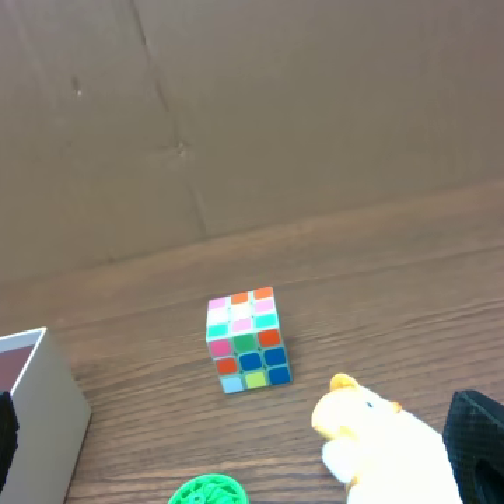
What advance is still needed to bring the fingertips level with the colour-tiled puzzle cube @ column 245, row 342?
Close to 20.9 cm.
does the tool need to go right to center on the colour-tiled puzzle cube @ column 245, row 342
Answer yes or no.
yes
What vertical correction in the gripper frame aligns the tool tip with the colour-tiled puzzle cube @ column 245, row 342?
Move 13.2 cm down.
